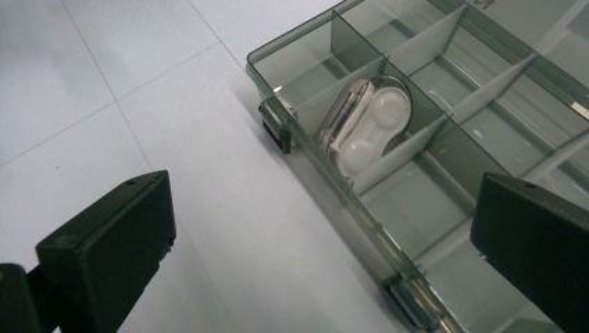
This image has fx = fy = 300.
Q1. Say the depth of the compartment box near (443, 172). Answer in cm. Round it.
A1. ~18 cm.

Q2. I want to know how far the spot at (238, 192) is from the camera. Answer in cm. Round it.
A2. ~19 cm.

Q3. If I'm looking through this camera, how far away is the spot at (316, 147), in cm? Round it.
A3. ~15 cm.

